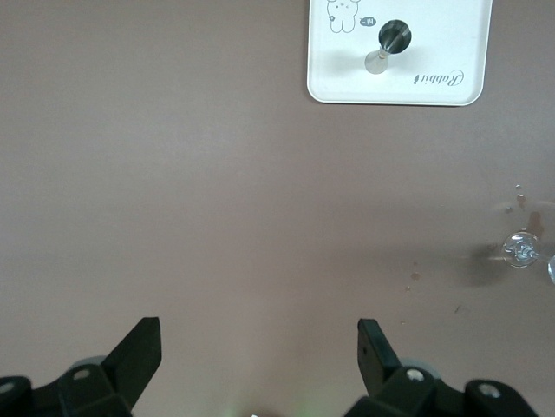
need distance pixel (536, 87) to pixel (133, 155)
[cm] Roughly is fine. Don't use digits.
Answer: Seventy-four centimetres
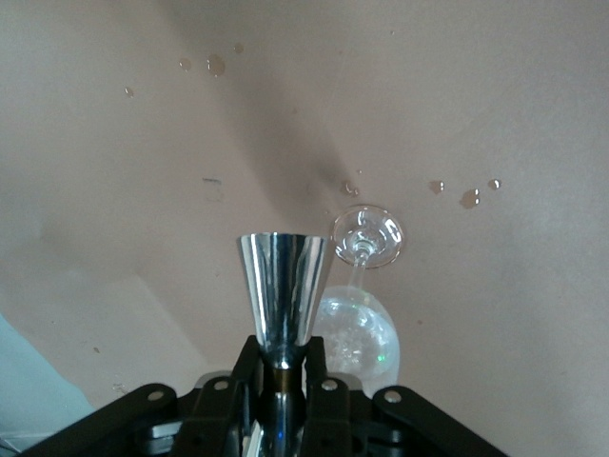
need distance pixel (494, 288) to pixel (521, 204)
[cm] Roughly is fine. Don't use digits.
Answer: Nine centimetres
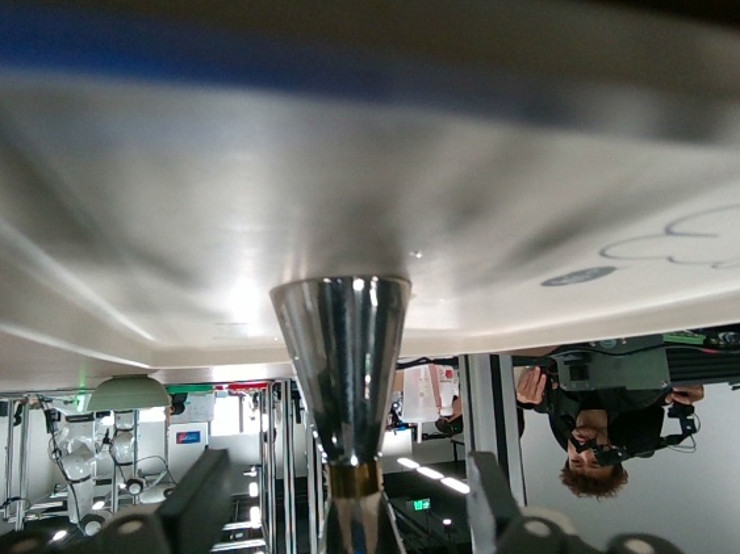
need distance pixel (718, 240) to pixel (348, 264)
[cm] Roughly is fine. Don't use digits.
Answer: Nine centimetres
